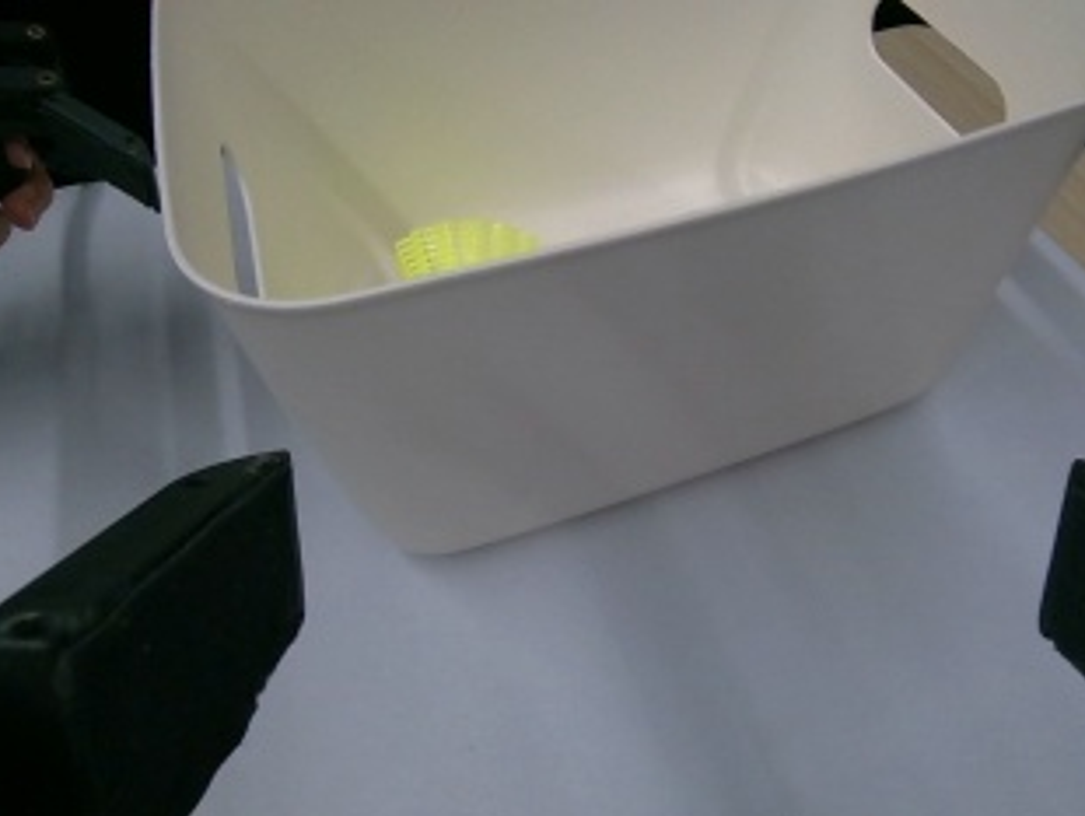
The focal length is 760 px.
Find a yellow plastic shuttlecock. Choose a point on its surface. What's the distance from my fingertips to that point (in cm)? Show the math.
Where the fingertips would meet: pixel (654, 464), depth ≈ 11.2 cm
Yellow plastic shuttlecock: pixel (456, 243), depth ≈ 29.5 cm
Ahead = object depth − fingertip depth = 29.5 − 11.2 = 18.3 cm
Right of the fingertips ≈ -6.2 cm
Down from the fingertips ≈ -7.5 cm
Total distance = √(ahead² + right² + down²) = √(18.3² + (-6.2)² + (-7.5)²) = 20.7 cm
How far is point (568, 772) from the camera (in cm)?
24.1
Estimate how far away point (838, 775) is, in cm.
23.9
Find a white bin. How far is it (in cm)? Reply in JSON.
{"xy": [782, 232], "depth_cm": 18.1}
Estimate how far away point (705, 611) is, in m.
0.271
